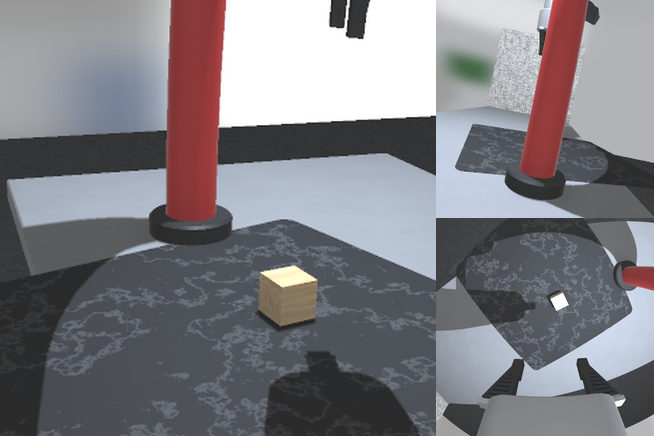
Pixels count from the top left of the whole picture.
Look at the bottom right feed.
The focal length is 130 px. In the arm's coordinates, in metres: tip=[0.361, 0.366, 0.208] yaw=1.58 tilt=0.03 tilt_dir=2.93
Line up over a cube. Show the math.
Cube: at (559, 300)
Spot straight below the gripper: (549, 309)
Gap right in the image ≈ 0.025 m
Gap up in the image ≈ 0.030 m
Image right, in the arm's axes = (cos(yaw), sin(yaw)) = (cos(1.58), sin(1.58)) = (-0.009, 1.000)
Image up, in the arm's axes = (-sin(yaw), cos(yaw)) = (-1.000, -0.009)
Move = gap right × image right + gap up × image up = 0.025 × (-0.009, 1.000) + 0.030 × (-1.000, -0.009) = (-0.030, 0.025) m
New position = tip + move = (0.361, 0.366) + (-0.030, 0.025) = (0.331, 0.391) m
Distance to move = √((-0.030)² + 0.025²) = 0.039 m
Lined up already (within 0.02 m)? 0.039 ≥ 0.02, so no
